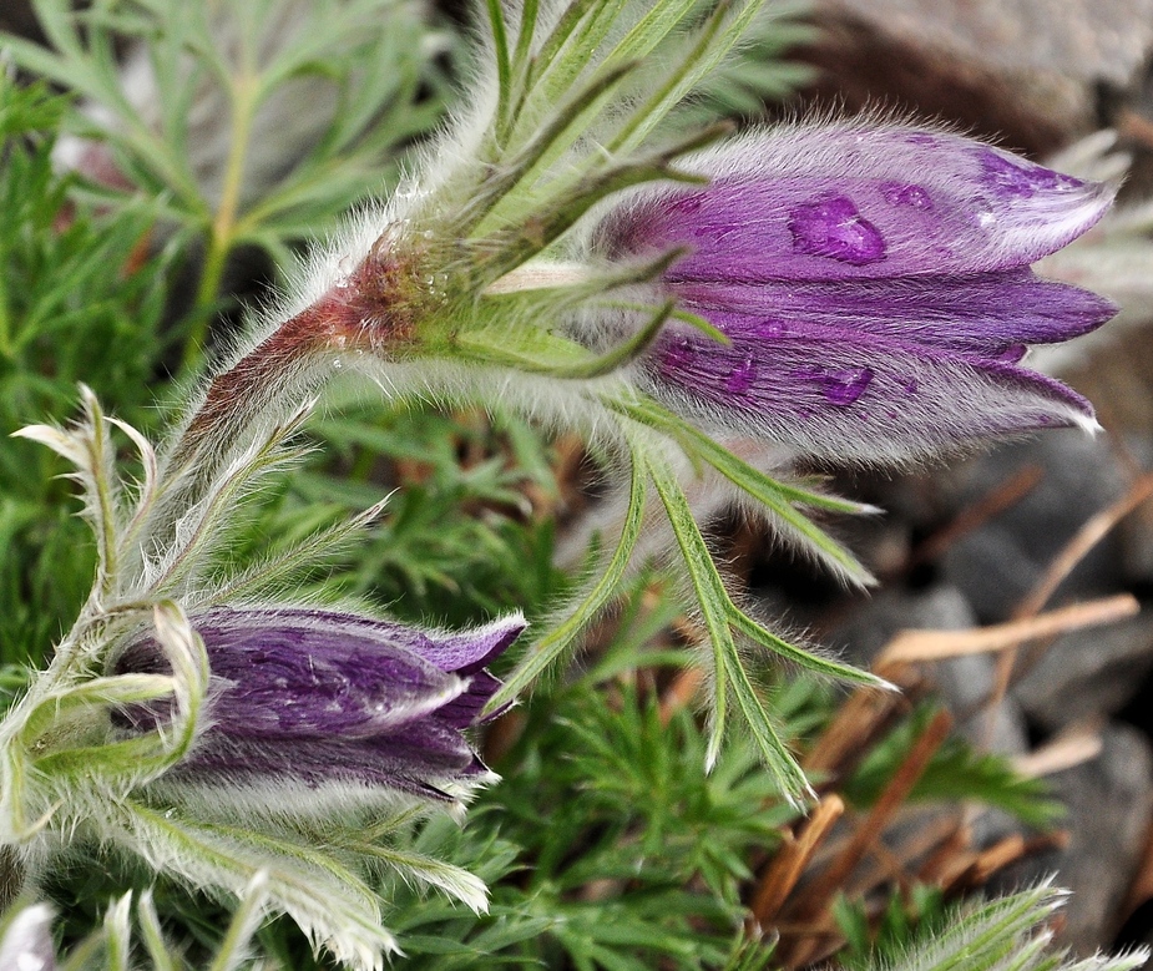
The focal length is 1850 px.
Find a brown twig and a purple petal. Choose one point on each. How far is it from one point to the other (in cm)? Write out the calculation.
Brown twig: at (1007, 631), depth: about 18.2 cm
Purple petal: at (855, 210), depth: about 12.2 cm
Offset in the image plane: about 4.0 cm
Depth offset = 18.2 - 12.2 = 6.0 cm
Distance = sqrt(offset in the image plane^2 + depth offset^2) = sqrt(4.0^2 + 6.0^2) = 7.2 cm
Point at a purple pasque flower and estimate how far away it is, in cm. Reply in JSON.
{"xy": [863, 289], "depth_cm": 12.2}
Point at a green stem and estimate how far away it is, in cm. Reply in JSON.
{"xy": [222, 218], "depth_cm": 18.0}
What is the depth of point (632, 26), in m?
0.125
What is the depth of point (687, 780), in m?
0.157
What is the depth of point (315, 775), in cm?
12.0
